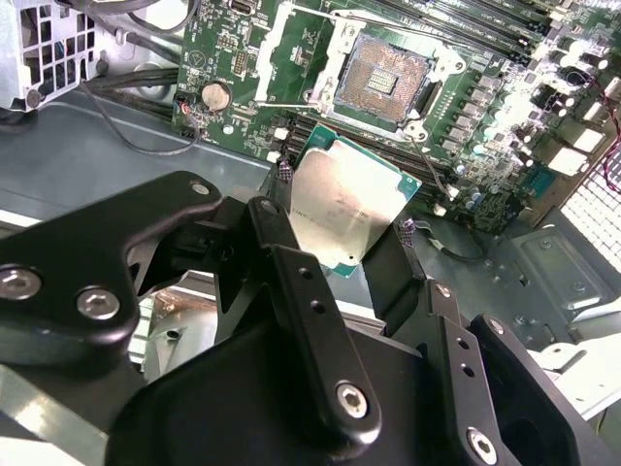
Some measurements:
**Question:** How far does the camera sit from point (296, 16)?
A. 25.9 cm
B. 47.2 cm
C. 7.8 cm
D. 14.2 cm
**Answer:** A.

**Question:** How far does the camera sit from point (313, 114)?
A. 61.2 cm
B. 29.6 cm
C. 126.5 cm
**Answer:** B.

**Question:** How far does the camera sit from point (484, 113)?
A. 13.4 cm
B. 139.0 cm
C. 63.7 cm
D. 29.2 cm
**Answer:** D.

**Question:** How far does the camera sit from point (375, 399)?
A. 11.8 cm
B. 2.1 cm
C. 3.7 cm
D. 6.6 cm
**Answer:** D.

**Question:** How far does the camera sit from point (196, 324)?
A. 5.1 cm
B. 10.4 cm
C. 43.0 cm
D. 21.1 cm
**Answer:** C.

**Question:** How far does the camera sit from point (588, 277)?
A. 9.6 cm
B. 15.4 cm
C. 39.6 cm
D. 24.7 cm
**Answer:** D.

